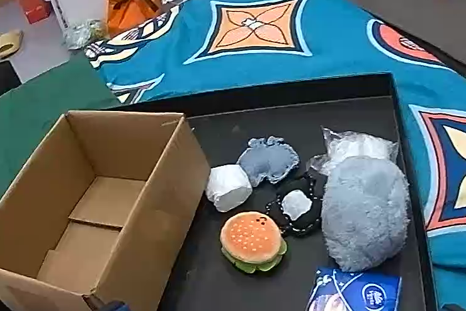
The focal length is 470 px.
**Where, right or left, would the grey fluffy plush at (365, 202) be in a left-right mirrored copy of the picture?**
left

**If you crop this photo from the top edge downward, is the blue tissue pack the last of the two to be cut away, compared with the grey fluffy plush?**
yes

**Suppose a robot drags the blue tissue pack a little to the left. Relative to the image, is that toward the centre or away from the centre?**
toward the centre

